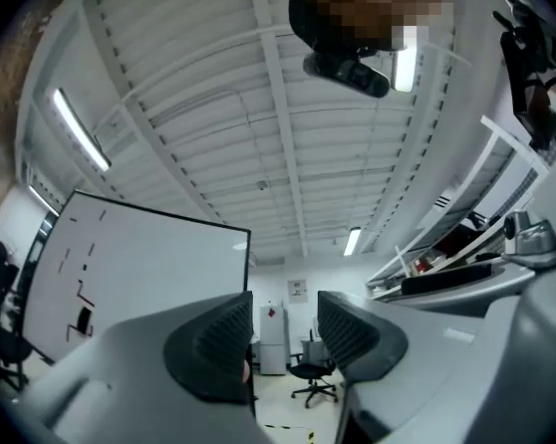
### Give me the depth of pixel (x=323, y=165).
1.88 metres.

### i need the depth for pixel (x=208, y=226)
0.78 metres.

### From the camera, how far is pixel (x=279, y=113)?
1.20 metres.

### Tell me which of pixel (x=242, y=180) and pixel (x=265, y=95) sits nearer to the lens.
Pixel (x=265, y=95).

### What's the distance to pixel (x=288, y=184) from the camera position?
2.17 metres.

